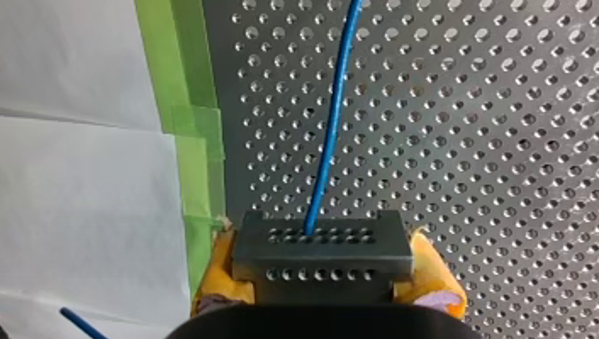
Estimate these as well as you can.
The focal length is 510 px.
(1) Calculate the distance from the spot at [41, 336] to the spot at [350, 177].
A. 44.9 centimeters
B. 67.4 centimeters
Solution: A
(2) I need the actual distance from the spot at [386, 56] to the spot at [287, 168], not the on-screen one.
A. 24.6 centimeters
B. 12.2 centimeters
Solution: B
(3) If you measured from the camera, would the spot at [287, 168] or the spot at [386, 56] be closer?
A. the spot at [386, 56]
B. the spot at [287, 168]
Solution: A
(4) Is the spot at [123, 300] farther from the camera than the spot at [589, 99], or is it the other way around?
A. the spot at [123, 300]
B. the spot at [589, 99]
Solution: A
